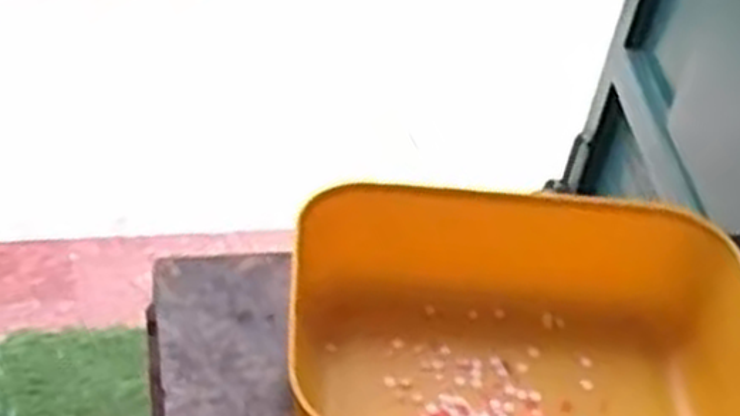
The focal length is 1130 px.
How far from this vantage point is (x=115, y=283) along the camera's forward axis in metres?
1.67

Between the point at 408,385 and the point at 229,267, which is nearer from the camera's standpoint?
the point at 408,385

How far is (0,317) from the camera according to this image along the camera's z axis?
5.309 ft

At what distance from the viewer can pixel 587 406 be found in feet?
1.60

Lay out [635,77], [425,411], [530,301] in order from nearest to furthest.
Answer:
[425,411] < [530,301] < [635,77]

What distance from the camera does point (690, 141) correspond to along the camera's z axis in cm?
119.6

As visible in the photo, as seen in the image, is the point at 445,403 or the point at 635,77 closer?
the point at 445,403

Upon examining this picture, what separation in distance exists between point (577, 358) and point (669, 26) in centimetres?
89.2

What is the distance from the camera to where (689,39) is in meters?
1.26

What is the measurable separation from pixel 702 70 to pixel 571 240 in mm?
768

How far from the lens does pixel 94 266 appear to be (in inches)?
65.30

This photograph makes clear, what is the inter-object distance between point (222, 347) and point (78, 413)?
996 millimetres

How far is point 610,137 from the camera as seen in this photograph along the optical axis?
1.47 metres

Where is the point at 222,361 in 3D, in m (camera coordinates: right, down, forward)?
(-0.064, 0.066, 0.483)

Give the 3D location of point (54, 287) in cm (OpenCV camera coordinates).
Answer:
(-46.8, 11.8, 164.6)

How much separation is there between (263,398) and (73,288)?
4.091 feet

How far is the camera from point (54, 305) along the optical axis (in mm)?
1635

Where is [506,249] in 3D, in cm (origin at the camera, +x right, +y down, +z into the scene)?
(6.1, 1.9, 50.6)

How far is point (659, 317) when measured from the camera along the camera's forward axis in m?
0.52

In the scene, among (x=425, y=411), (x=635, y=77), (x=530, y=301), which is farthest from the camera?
(x=635, y=77)

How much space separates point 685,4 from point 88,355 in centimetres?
85.9

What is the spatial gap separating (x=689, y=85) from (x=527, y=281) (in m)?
0.77

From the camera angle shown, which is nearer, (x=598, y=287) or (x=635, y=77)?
(x=598, y=287)
